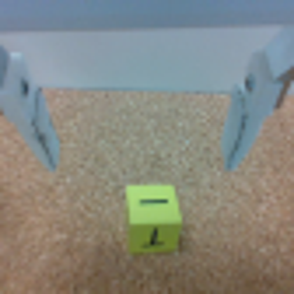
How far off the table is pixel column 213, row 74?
17 millimetres
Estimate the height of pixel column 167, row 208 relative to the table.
34 millimetres
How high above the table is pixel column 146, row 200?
33 millimetres
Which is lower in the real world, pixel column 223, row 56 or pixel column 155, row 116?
Pixel column 155, row 116
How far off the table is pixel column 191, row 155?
0 millimetres
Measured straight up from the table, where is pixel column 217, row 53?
39 millimetres
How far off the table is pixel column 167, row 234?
21 millimetres
